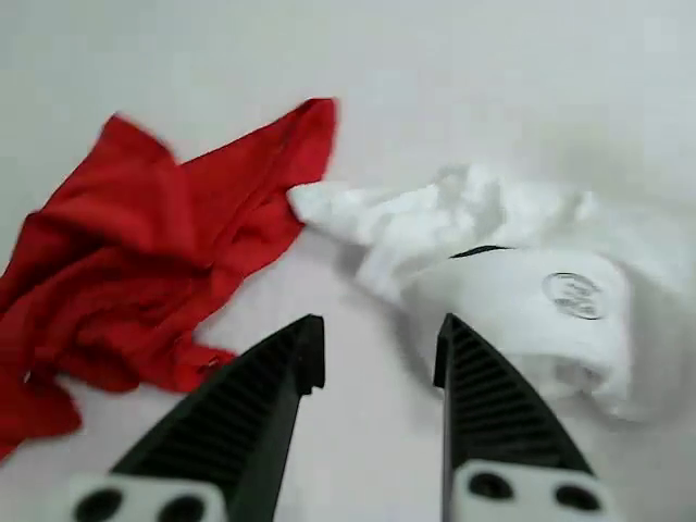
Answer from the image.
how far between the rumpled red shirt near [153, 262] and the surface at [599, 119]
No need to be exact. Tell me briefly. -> Close to 30 cm.
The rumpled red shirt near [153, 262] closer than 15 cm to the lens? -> no
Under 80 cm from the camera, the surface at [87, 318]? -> yes
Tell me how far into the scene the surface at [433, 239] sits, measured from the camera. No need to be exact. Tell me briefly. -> The surface at [433, 239] sits about 32 cm away.
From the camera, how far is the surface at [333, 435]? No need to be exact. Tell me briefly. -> 31 cm or so.
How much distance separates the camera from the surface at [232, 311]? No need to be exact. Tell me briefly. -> It's about 33 cm away.
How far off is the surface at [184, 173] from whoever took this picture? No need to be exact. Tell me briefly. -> Estimated at 33 cm.
